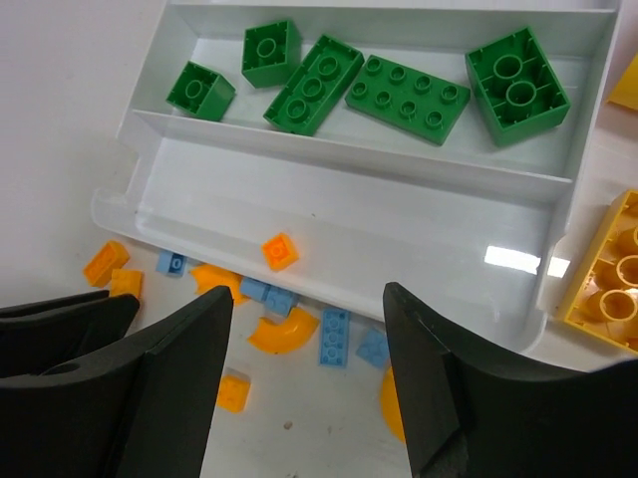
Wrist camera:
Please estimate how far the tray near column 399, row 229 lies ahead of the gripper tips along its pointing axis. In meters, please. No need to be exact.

0.06 m

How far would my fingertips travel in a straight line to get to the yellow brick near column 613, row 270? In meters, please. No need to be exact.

0.13 m

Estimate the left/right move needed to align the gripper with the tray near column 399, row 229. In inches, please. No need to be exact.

right by 2 in

